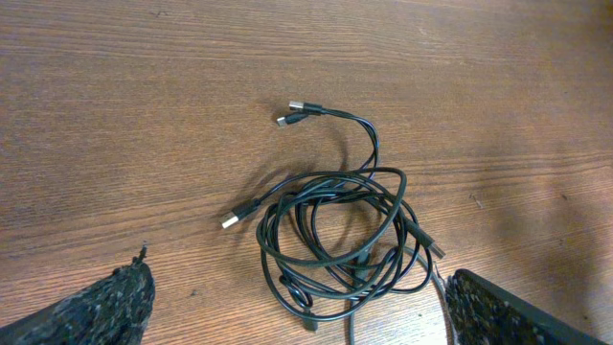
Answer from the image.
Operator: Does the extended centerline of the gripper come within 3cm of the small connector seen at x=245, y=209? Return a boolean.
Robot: false
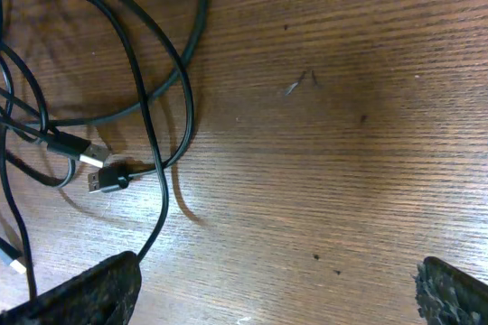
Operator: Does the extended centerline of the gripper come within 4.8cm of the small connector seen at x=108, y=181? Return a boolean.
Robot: false
